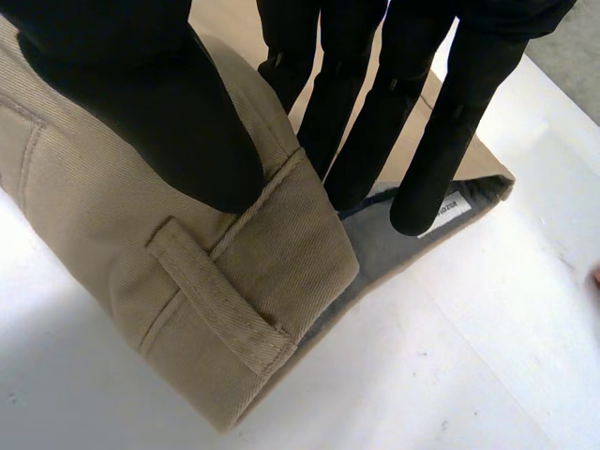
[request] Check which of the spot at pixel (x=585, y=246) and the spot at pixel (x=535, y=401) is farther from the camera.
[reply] The spot at pixel (x=585, y=246), I'd say.
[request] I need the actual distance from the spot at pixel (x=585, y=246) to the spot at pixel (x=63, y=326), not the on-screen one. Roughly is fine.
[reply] Around 0.41 m, point to point.
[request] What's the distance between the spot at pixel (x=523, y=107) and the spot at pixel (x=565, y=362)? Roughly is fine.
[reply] About 0.33 m apart.
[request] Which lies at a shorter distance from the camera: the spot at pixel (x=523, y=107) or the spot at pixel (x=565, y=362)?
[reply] The spot at pixel (x=565, y=362) is the nearer one.
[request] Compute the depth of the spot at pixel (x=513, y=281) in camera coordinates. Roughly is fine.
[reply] The camera is 0.26 m from the spot at pixel (x=513, y=281).
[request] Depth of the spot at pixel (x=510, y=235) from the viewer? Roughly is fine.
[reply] Close to 0.29 m.
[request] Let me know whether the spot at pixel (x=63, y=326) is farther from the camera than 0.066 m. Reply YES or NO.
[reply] YES
